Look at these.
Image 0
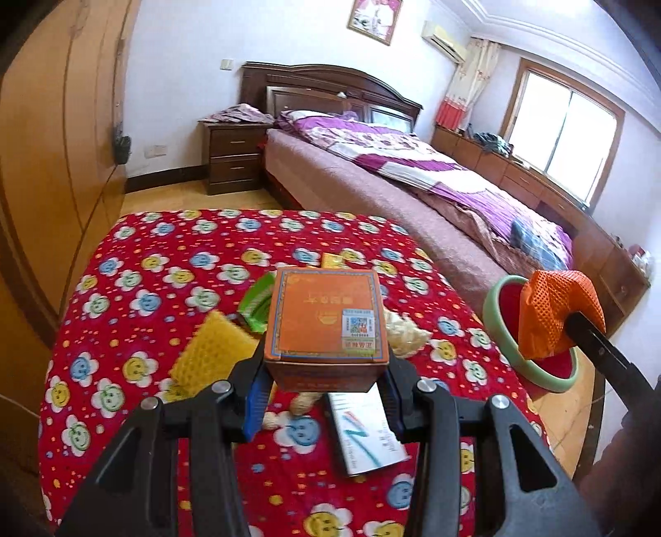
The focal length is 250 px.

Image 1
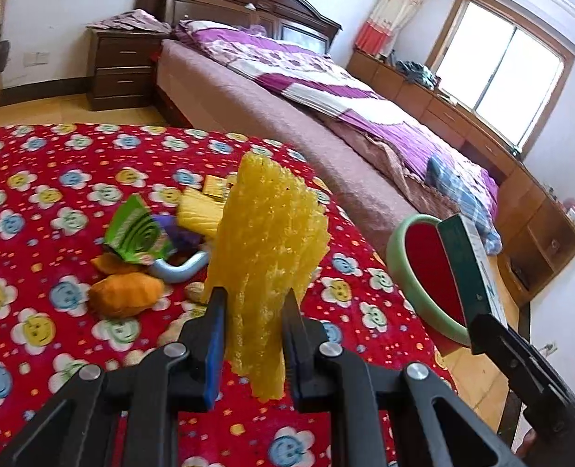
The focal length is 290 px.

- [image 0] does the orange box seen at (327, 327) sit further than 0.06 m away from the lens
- yes
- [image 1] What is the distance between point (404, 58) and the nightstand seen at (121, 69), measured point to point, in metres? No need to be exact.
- The vector from point (404, 58) to the nightstand seen at (121, 69) has a length of 3.15 m.
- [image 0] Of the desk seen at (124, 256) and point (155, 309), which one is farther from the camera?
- Of the two, point (155, 309) and the desk seen at (124, 256), the farther is the desk seen at (124, 256).
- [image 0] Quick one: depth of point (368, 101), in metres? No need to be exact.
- The distance from the camera to point (368, 101) is 2.09 m.
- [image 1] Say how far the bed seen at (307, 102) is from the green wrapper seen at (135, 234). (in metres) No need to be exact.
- Straight-line distance, the bed seen at (307, 102) to the green wrapper seen at (135, 234): 1.02 m.
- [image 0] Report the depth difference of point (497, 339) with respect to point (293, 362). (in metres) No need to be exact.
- The range offset of point (497, 339) beyond point (293, 362) is 0.22 m.
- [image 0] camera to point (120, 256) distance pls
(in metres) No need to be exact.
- The camera sees point (120, 256) at a depth of 0.28 m.
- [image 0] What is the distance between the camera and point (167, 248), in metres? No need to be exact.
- The camera is separated from point (167, 248) by 0.31 m.
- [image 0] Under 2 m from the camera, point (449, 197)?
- yes
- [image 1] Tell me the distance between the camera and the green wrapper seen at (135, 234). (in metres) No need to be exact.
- The green wrapper seen at (135, 234) appears at a camera distance of 0.23 m.
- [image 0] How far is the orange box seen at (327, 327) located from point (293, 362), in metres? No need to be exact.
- Between the orange box seen at (327, 327) and point (293, 362), the distance is 0.02 m.
